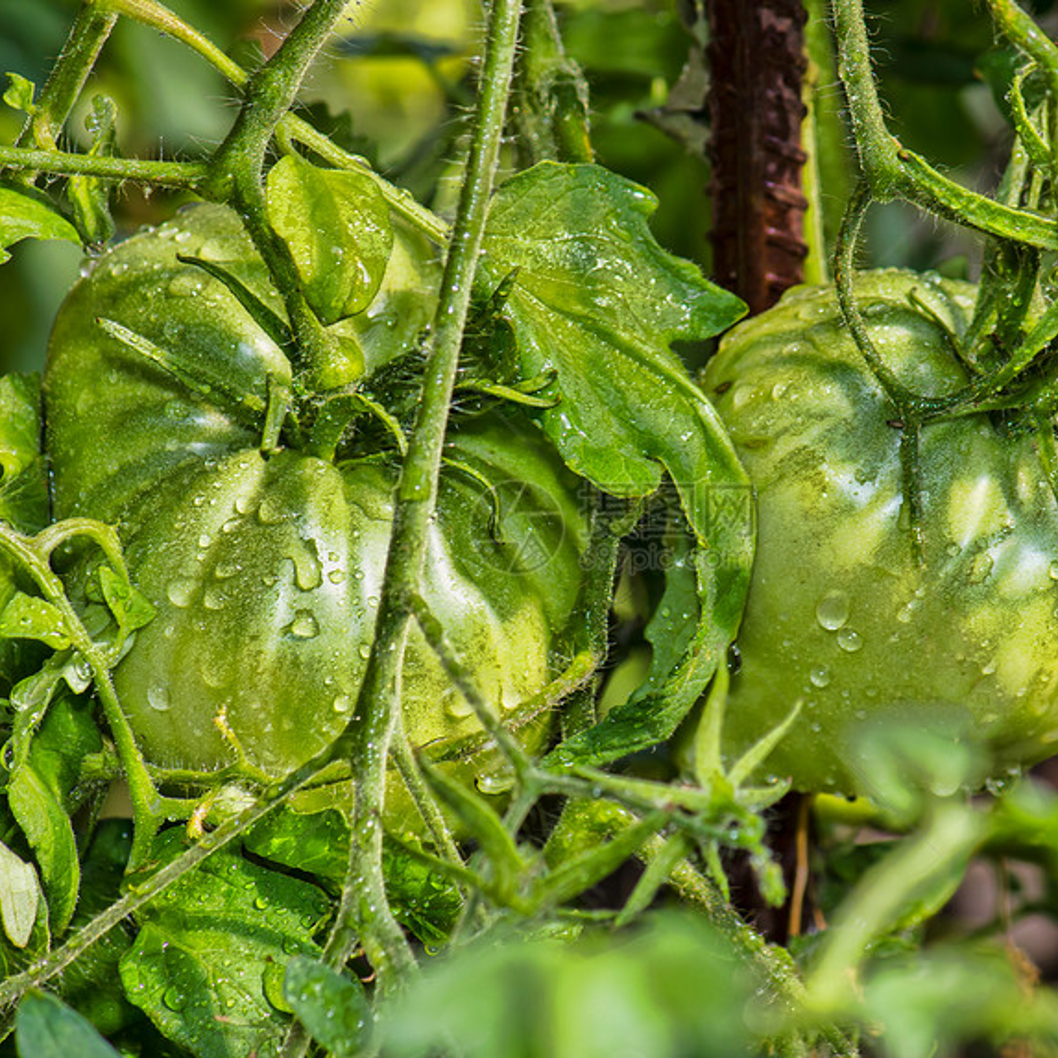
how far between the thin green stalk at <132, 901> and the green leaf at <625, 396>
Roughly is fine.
99 mm
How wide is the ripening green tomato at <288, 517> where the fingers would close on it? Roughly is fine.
95 mm
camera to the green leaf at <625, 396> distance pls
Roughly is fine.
309 mm
